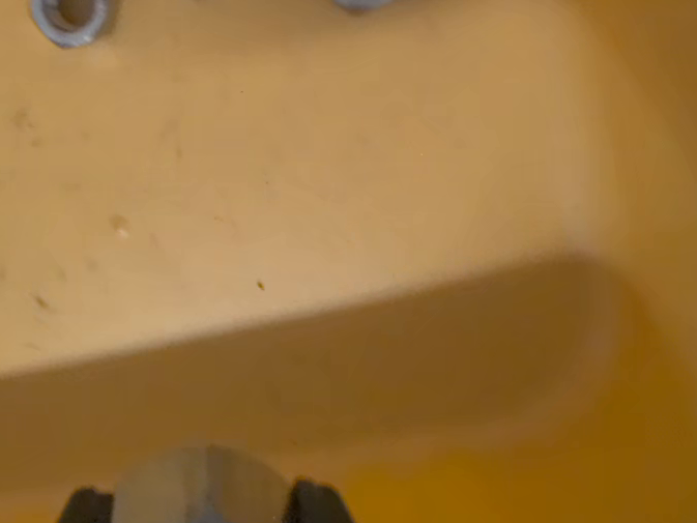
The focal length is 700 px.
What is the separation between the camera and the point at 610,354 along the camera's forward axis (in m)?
0.179

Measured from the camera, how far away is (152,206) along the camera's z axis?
16.9cm

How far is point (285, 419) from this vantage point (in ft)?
0.614

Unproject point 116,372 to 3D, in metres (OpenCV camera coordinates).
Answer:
(-0.062, 0.027, 0.183)

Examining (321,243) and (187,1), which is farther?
(321,243)

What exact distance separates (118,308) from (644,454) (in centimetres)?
11.9

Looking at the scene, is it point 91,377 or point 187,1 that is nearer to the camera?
point 187,1

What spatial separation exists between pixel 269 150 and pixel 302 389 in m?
0.058

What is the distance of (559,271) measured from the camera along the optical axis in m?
0.177

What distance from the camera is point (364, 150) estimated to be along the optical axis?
0.166m

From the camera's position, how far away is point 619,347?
17.7 cm

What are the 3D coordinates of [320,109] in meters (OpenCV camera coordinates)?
(-0.007, -0.033, 0.163)

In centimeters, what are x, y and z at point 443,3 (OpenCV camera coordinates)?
(2.0, -5.3, 15.6)

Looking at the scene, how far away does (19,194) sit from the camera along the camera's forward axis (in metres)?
0.167

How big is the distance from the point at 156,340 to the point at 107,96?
60mm

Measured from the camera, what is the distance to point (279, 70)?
0.522ft

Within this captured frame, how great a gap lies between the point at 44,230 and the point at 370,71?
90mm

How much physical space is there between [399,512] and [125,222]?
9.1cm

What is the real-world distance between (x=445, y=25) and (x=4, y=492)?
165 millimetres

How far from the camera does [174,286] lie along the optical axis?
0.577ft
